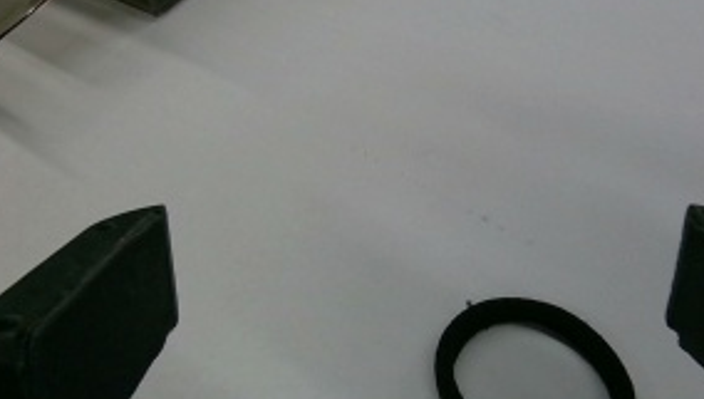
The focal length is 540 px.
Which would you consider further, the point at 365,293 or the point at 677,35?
the point at 677,35

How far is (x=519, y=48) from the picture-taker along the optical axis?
8.15 inches

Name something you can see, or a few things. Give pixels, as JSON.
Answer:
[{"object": "small black ring", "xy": [534, 385]}]

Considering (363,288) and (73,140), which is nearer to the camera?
(363,288)

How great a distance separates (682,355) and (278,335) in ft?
0.354

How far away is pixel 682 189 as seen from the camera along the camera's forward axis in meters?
0.163

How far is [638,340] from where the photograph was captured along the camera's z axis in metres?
0.140

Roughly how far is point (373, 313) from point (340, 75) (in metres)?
0.100

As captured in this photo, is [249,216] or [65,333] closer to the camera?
[65,333]

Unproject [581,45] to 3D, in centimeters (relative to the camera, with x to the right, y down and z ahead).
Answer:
(8.9, -5.9, 20.3)

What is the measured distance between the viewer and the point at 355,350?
0.149 m

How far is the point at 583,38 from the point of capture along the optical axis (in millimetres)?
205

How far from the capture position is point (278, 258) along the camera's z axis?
169mm

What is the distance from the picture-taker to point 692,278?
82mm

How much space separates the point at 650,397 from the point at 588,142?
3.25 inches

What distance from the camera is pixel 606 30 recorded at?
8.09 inches

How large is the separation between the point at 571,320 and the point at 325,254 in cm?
7.3

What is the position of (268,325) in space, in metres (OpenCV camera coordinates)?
(-0.024, 0.036, 0.157)
